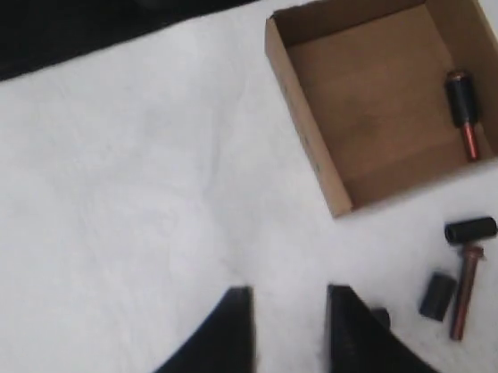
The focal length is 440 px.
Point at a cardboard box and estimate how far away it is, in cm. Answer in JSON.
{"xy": [374, 98], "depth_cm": 35.8}
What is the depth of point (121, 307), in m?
0.326
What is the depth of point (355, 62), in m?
0.362
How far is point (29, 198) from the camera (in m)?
0.333
